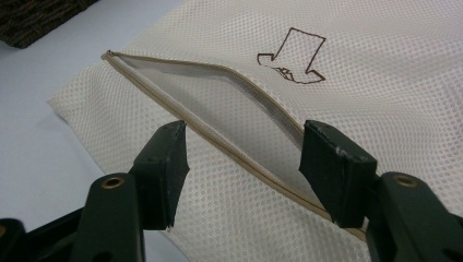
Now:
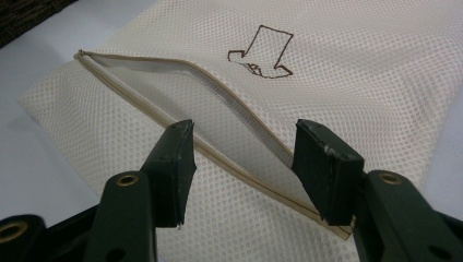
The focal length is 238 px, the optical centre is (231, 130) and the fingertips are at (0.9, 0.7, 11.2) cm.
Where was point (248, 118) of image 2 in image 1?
[283, 121]
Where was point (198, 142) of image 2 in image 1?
[223, 143]
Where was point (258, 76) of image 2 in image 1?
[290, 82]
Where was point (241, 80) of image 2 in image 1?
[274, 84]
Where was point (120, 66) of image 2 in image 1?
[150, 68]
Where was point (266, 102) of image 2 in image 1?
[300, 106]
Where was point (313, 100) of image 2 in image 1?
[348, 108]
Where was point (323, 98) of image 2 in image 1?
[358, 106]
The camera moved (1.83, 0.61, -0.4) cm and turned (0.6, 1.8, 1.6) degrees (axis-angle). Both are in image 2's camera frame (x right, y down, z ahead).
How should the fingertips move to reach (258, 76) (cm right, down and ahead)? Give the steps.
Match in image 1: (290, 82)
Lens distortion: small
Corrected for the turn = (290, 82) rotated by (-0.6, -1.8, -1.6) degrees = (281, 83)
Parallax in x = 281 - 258 = 23 px
Pixels from centre = 281 - 231 = 50 px
Depth = (focal length * move right - pixels from centre * move ahead) / parallax = (238 * 1.83 - 50 * (-0.4)) / 23 = (435.54 - (-20)) / 23 = 455.54 / 23 = 19.8 cm
Right of the camera = (x - centre x) * depth / focal length = (258 - 231) * 19.8 / 238 = 2.2 cm
Down from the camera = (y - centre y) * depth / focal length = (76 - 130) * 19.8 / 238 = -4.5 cm
Offset = (right, down, depth) - fingertips = (2.2, -4.5, 19.8) - (0.9, 0.7, 11.2) = (1.3, -5.2, 8.6) cm
Between the fingers? no
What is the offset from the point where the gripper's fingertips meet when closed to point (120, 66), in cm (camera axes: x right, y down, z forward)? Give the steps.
Match in image 1: (150, 68)
Lens distortion: small
Corrected for the turn = (150, 68) rotated by (-0.6, -1.8, -1.6) degrees = (140, 72)
Parallax in x = 140 - 120 = 20 px
Pixels from centre = 140 - 231 = -91 px
Depth = (focal length * move right - pixels from centre * move ahead) / parallax = (238 * 1.83 - (-91) * (-0.4)) / 20 = (435.54 - 36.4) / 20 = 399.14 / 20 = 20.0 cm
Right of the camera = (x - centre x) * depth / focal length = (120 - 231) * 20.0 / 238 = -9.3 cm
Down from the camera = (y - centre y) * depth / focal length = (66 - 130) * 20.0 / 238 = -5.4 cm
Offset = (right, down, depth) - fingertips = (-9.3, -5.4, 20.0) - (0.9, 0.7, 11.2) = (-10.2, -6.1, 8.8) cm
Between the fingers? no
